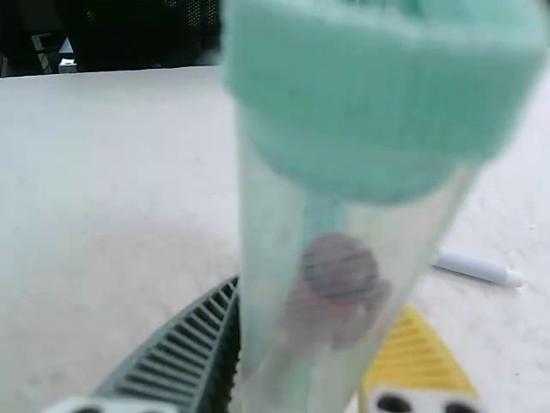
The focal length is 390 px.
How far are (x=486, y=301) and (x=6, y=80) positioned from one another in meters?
0.478

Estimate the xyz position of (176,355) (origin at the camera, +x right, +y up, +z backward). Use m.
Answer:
(-0.024, -0.036, -0.094)

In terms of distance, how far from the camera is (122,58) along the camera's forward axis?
589 millimetres

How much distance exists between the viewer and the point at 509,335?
24.8cm

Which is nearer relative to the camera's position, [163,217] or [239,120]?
[163,217]

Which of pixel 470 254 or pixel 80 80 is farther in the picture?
pixel 80 80

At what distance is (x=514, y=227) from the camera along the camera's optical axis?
1.036ft

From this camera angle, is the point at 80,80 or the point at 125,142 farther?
the point at 80,80

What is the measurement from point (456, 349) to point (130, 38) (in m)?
0.563

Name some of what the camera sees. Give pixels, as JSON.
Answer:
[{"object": "pouch", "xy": [344, 216]}]

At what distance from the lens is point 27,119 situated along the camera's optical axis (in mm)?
355

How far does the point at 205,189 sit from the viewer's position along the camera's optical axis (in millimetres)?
314

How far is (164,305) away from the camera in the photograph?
0.794ft

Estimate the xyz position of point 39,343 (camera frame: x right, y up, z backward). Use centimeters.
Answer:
(-13.3, -7.6, -21.9)

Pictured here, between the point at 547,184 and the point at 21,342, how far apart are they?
0.429 m

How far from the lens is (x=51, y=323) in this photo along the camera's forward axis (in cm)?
22.8

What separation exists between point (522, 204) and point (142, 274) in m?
0.314

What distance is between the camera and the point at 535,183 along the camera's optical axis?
0.357 metres
